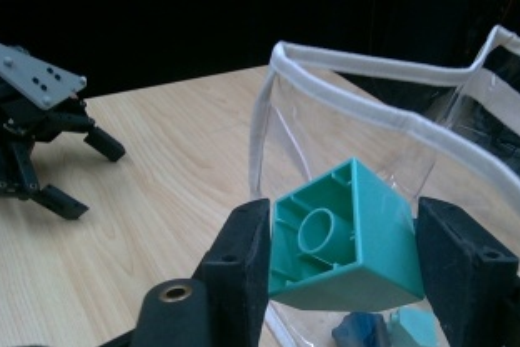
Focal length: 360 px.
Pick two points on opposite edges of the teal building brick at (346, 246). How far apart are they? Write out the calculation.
Physical span ≈ 4.5 cm
Endpoints: (346, 162), (346, 311)
Span in the image = 311 - 162 = 149 px
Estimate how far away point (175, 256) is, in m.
0.338
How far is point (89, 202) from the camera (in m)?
0.370
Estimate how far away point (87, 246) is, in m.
0.331
